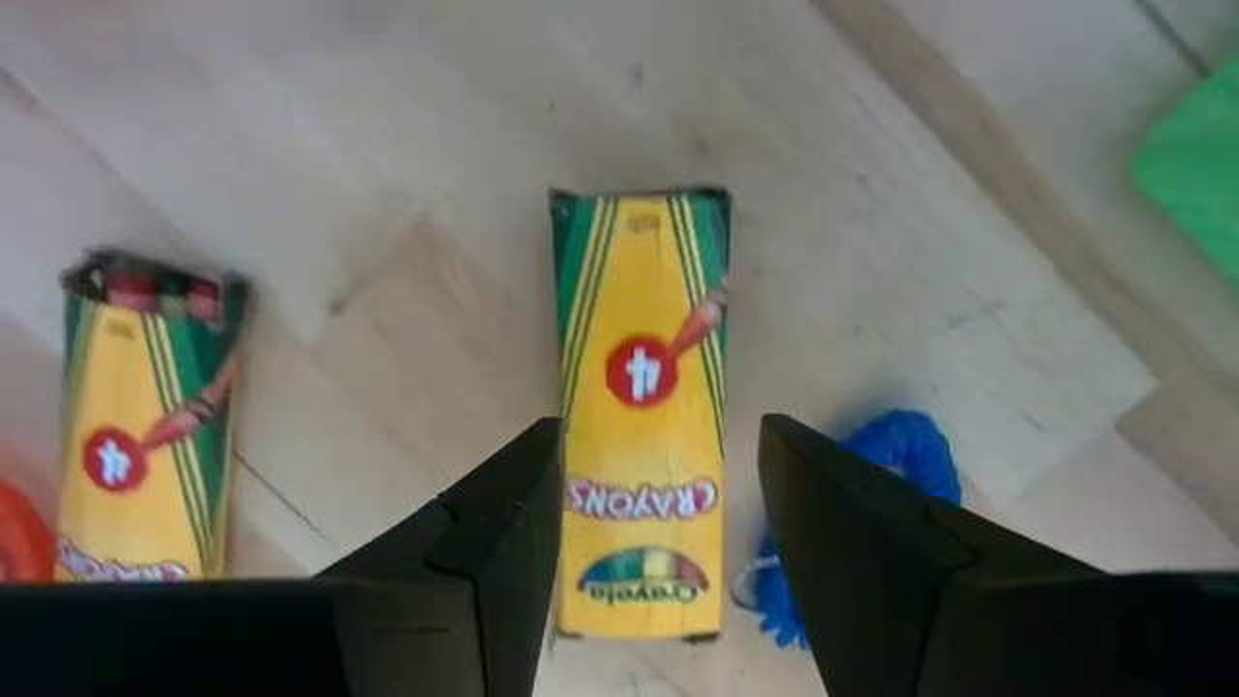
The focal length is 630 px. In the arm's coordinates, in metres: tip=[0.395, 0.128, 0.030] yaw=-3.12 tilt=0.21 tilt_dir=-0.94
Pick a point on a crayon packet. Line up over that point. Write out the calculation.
Crayon packet: at (151, 316)
Going straight down, the gripper lands at: (680, 417)
Gap right in the picture ~ -0.110 m
Gap up in the picture ~ 0.020 m
Picture right, in the arm's axes = (cos(yaw), sin(yaw)) = (cos(-3.12), sin(-3.12)) = (-1.000, -0.022)
Picture up, in the arm's axes = (-sin(yaw), cos(yaw)) = (0.022, -1.000)
Move = gap right * picture right + gap up * picture up = -0.110 * (-1.000, -0.022) + 0.020 * (0.022, -1.000) = (0.110, -0.018) m
Goal = tip + move = (0.395, 0.128) + (0.110, -0.018) = (0.505, 0.110) m
Distance to move = sqrt(0.110**2 + (-0.018)**2) = 0.111 m
Lined up already (within 0.02 m)? 0.111 >= 0.02, so no
